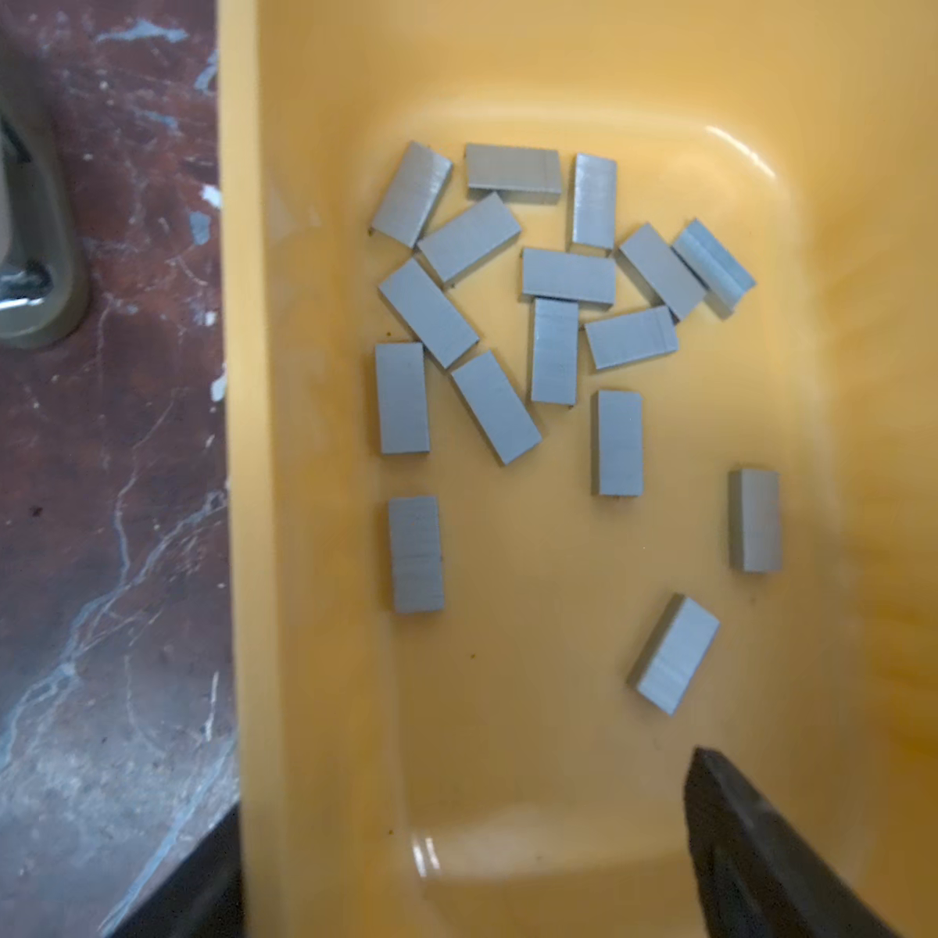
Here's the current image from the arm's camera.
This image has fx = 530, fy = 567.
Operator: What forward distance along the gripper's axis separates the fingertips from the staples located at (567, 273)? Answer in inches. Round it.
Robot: 4 in.
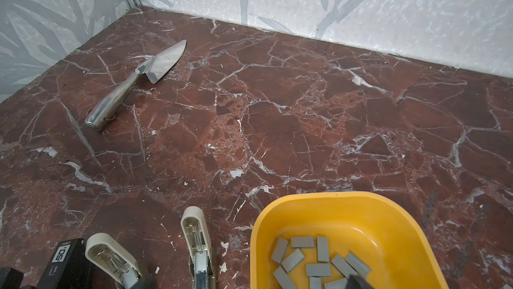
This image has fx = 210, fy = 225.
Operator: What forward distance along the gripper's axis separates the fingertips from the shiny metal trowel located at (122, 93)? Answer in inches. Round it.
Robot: 14 in.
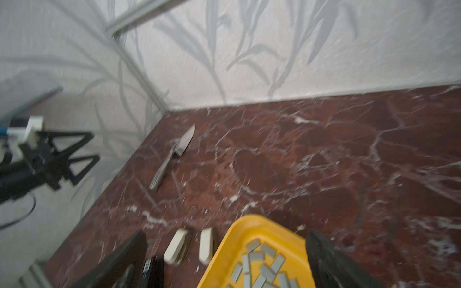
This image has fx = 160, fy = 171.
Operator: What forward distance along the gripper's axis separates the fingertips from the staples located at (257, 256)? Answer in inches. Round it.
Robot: 5 in.
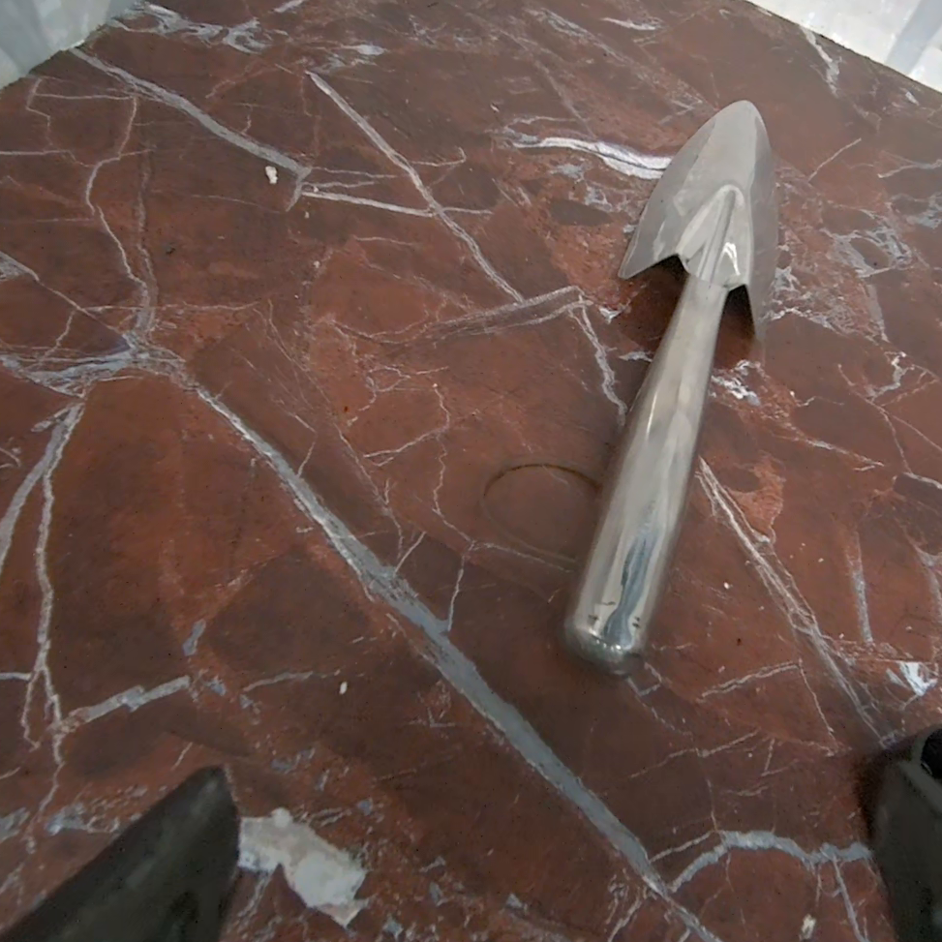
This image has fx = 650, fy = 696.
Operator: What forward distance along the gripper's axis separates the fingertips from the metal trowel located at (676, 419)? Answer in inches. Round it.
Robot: 5 in.
